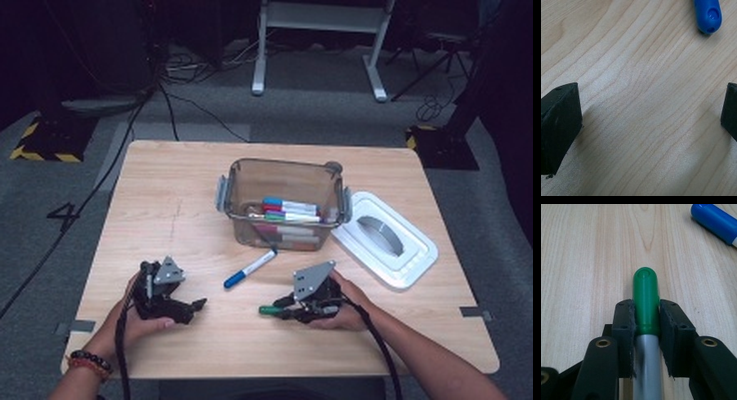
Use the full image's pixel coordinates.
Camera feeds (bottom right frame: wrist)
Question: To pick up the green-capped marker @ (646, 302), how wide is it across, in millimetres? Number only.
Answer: 14

